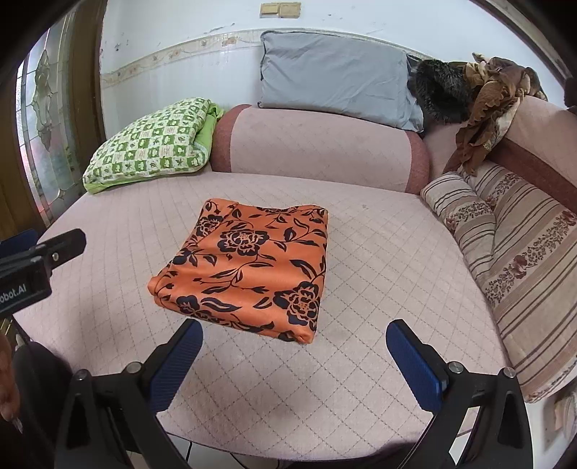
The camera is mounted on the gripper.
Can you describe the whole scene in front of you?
I'm looking at a large, pale pink quilted sofa seat with an orange and black floral cushion lying on it. Around the back are a green and white patterned pillow, a grey pillow, a bundle of dark and brown fabric or fur, and striped cushions on the right. There is a decorative glass panel at the left, and black gripper parts show at the edges of my view.
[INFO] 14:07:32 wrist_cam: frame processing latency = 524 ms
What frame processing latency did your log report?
524 ms
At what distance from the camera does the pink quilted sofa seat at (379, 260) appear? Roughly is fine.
42 cm.
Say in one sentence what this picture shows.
It shows a pale pink quilted sofa with several cushions and pillows on it, seen from between the dark fingers of a gripper.
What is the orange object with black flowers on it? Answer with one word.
Cushion
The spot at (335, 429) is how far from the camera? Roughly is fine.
19 cm.
